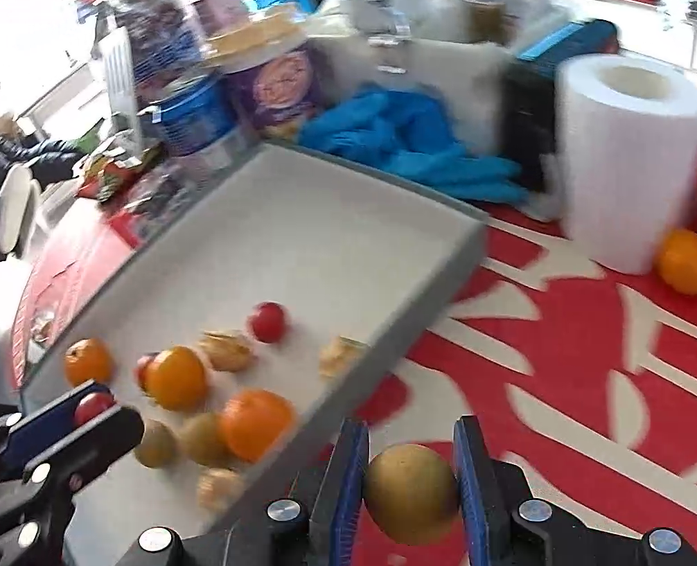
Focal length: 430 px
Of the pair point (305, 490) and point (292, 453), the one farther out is point (292, 453).
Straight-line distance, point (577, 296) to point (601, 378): 5.1 centimetres.
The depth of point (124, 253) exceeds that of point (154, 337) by 9.6 centimetres.
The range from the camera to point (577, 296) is 20.5 centimetres.
